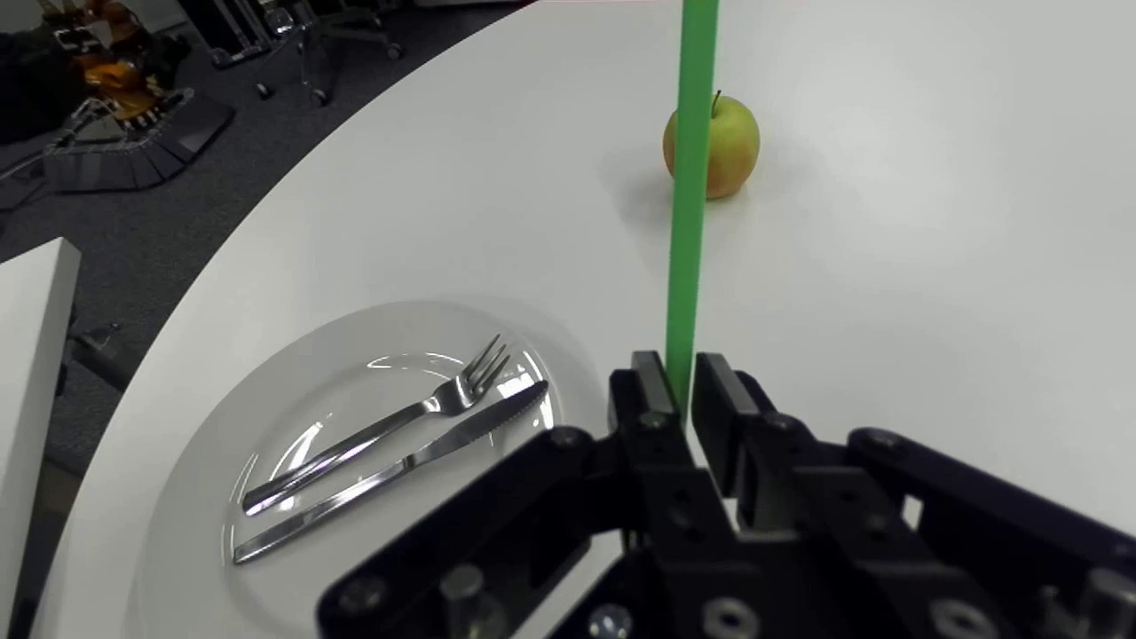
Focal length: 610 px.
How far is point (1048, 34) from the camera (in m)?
0.479
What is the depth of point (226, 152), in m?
2.317
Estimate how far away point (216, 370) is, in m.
0.469
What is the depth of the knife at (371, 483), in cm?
34.1
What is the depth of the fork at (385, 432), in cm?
36.0
